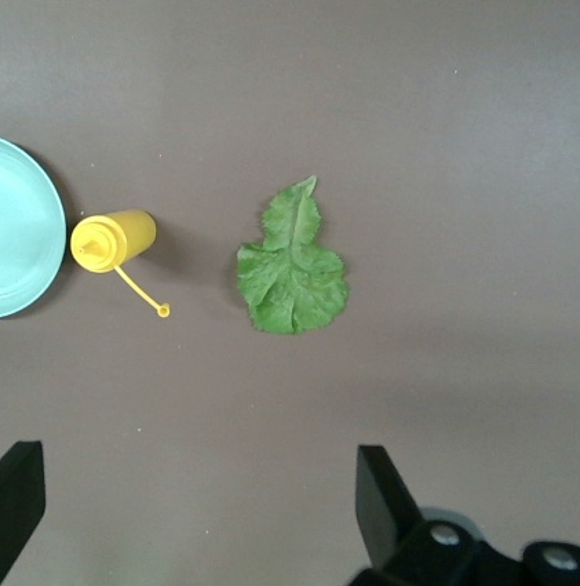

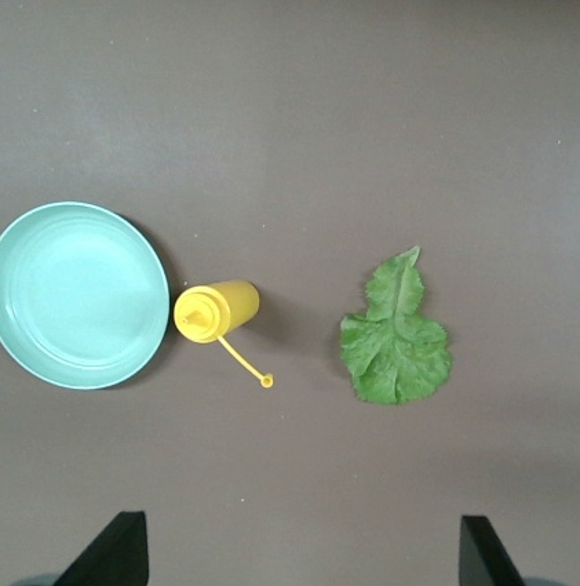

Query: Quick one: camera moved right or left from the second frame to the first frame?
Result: Right.
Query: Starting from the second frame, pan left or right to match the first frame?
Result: Right.
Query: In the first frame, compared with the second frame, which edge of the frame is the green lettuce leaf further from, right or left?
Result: Right.
